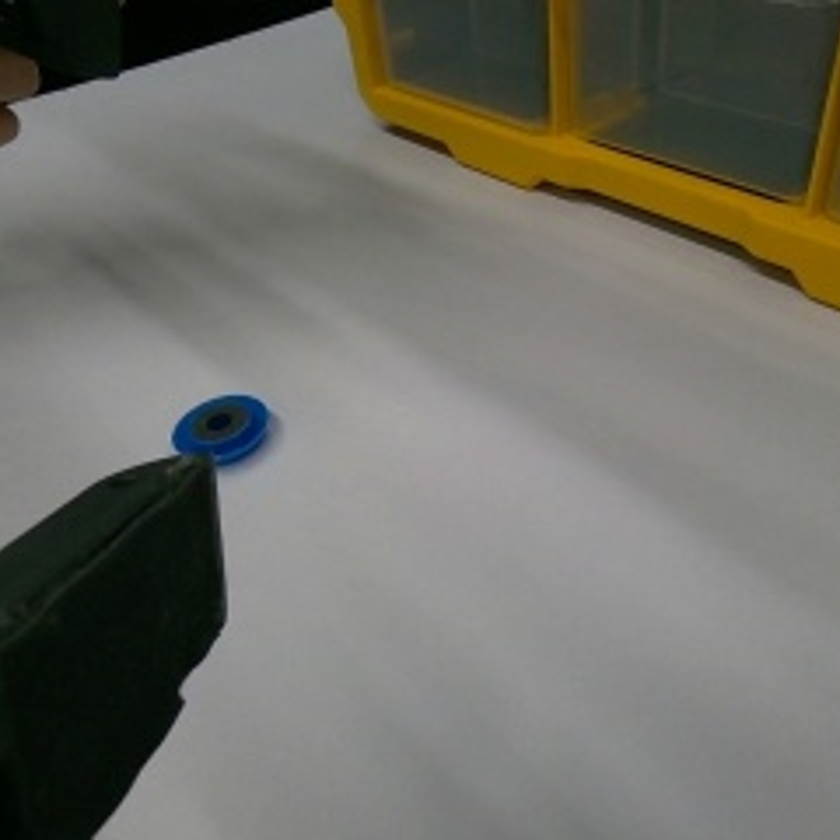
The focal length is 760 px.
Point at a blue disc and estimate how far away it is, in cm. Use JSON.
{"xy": [222, 428], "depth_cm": 23.8}
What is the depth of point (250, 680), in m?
0.178
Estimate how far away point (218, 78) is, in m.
0.493
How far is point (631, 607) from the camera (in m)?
0.185
